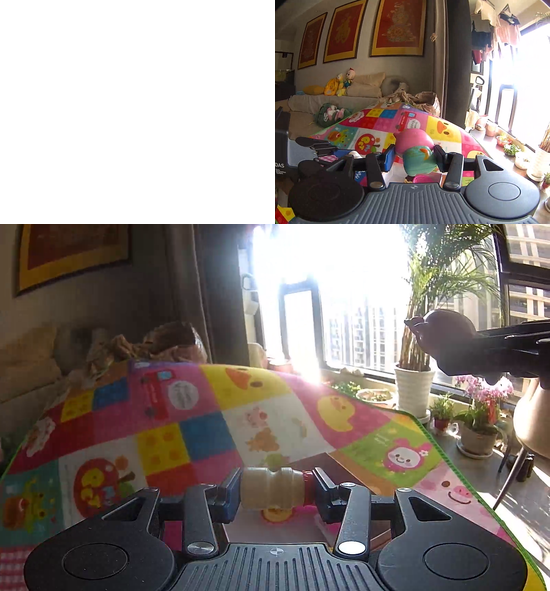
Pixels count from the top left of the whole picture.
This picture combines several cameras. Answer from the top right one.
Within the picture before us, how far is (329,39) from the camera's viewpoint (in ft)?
4.718

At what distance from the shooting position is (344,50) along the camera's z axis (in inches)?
57.65

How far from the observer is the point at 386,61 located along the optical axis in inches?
57.53

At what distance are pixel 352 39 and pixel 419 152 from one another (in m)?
1.935

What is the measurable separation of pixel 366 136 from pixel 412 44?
4.005 feet

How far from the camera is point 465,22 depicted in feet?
3.150

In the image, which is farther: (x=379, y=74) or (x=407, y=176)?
(x=379, y=74)

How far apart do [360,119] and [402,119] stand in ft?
0.924

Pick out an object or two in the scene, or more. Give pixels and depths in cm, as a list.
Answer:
- box (395, 172): 48.9 cm
- pink basket (420, 179): 42.8 cm

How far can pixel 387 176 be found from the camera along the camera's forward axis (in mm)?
444

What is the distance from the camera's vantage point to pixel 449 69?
104.3 cm

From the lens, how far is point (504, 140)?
2.057m

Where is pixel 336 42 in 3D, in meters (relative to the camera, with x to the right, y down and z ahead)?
(-1.205, -1.142, 1.441)

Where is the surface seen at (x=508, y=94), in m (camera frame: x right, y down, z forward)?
(2.172, -0.510, 2.346)

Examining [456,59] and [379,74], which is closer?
[456,59]

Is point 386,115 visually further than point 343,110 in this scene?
No

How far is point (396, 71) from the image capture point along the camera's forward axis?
1.479m

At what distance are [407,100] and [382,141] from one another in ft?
1.344
